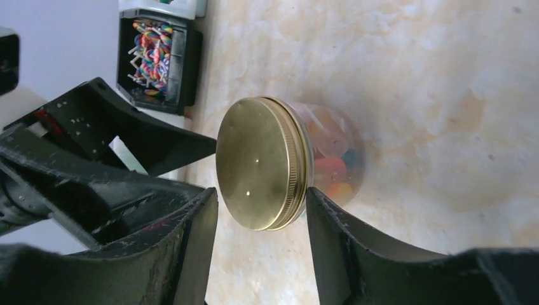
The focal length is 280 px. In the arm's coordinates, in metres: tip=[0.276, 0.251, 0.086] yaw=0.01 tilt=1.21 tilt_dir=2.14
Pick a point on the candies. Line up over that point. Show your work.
Candies: at (330, 158)
Where the gripper would land: (271, 191)
Error right in the picture ≈ 0.011 m
Error up in the picture ≈ 0.019 m
Picture right, in the arm's axes = (cos(yaw), sin(yaw)) = (cos(0.01), sin(0.01)) = (1.000, 0.010)
Picture up, in the arm's axes = (-sin(yaw), cos(yaw)) = (-0.010, 1.000)
Move = error right · picture right + error up · picture up = 0.011 · (1.000, 0.010) + 0.019 · (-0.010, 1.000) = (0.011, 0.019) m
New position = tip + move = (0.276, 0.251) + (0.011, 0.019) = (0.287, 0.270) m
Length of the move = √(0.011² + 0.019²) = 0.022 m
Lined up before moving (within 0.02 m)? 0.022 ≥ 0.02, so no
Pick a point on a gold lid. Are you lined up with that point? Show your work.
Gold lid: at (257, 162)
Where the gripper would land: (271, 191)
Error right in the picture ≈ -0.011 m
Error up in the picture ≈ 0.016 m
Picture right, in the arm's axes = (cos(yaw), sin(yaw)) = (cos(0.01), sin(0.01)) = (1.000, 0.010)
Picture up, in the arm's axes = (-sin(yaw), cos(yaw)) = (-0.010, 1.000)
Move = error right · picture right + error up · picture up = -0.011 · (1.000, 0.010) + 0.016 · (-0.010, 1.000) = (-0.011, 0.016) m
New position = tip + move = (0.276, 0.251) + (-0.011, 0.016) = (0.265, 0.267) m
Length of the move = √((-0.011)² + 0.016²) = 0.019 m
Lined up (within 0.02 m)? 0.019 < 0.02, so yes
